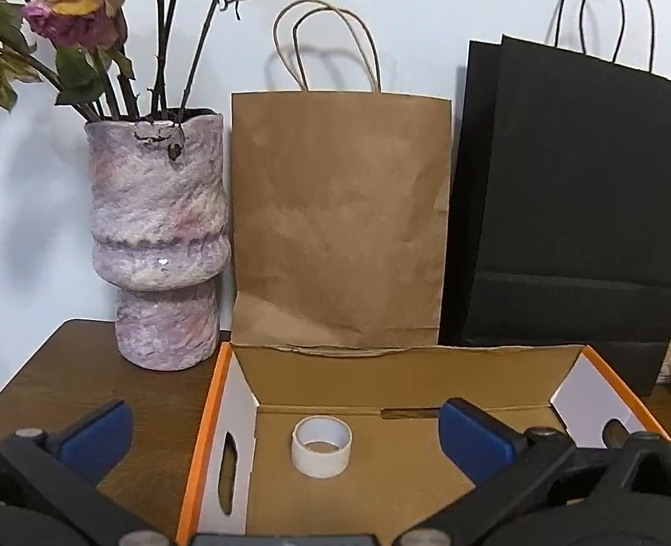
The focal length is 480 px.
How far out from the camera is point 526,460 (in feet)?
0.277

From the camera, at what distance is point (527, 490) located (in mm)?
74

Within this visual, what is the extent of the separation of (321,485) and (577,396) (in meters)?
0.246

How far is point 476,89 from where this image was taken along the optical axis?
1.318 feet

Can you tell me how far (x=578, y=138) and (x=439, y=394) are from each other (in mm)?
253

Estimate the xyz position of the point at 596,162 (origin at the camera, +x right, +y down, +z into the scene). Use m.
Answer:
(0.230, -0.096, 0.370)

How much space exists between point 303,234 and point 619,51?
0.410 m

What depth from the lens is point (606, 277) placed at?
0.406 meters

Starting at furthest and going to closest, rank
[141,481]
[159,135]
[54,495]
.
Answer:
[159,135] → [141,481] → [54,495]

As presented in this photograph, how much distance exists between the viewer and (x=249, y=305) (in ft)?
1.566

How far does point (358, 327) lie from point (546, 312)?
181mm

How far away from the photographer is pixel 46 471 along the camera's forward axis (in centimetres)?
7.0

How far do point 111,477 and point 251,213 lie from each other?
268mm

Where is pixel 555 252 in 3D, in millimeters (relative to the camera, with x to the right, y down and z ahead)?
(196, -19, 398)

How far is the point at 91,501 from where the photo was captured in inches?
2.51

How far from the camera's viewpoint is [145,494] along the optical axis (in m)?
0.300

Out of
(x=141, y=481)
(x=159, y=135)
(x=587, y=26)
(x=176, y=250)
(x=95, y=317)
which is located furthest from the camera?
(x=95, y=317)

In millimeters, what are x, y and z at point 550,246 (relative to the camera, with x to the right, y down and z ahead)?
(190, -24, 396)

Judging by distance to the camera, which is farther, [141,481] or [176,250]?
[176,250]

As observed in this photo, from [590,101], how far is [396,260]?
0.230 meters

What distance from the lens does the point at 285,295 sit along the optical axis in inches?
18.38

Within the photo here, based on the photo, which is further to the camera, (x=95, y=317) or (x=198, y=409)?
(x=95, y=317)

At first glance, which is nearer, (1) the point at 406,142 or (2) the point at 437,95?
(1) the point at 406,142
